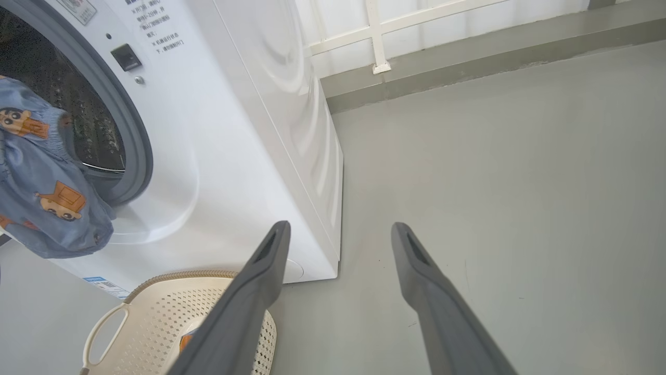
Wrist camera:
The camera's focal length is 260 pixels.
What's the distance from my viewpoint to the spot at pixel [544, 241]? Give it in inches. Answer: About 16.6 in from the camera.
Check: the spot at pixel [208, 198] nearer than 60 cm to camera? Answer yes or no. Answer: Yes
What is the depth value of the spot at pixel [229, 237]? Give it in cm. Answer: I'd estimate 39.8 cm.
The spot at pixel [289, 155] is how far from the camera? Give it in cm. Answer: Maybe 34.4 cm.
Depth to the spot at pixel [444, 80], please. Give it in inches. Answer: 35.8 in from the camera.
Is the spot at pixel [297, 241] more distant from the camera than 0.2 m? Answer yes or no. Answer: Yes
